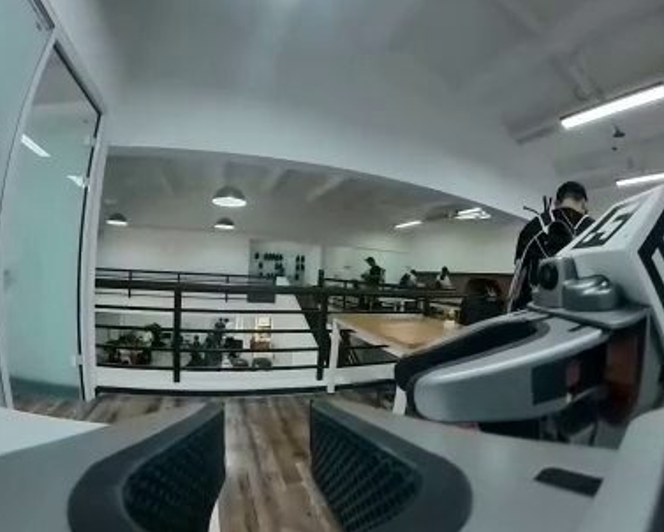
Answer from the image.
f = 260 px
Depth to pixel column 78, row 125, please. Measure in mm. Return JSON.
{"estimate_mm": 1313}

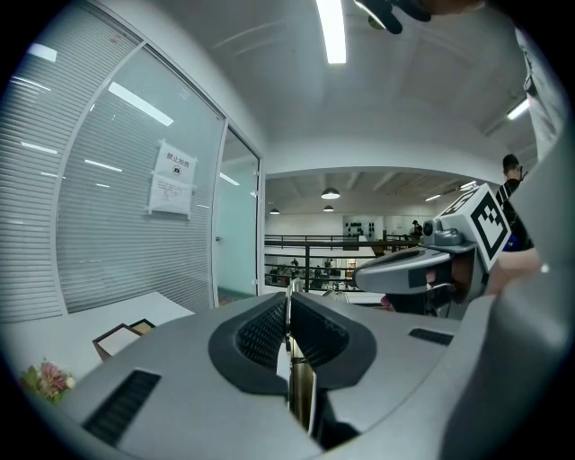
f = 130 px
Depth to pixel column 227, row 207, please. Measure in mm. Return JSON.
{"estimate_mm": 2104}

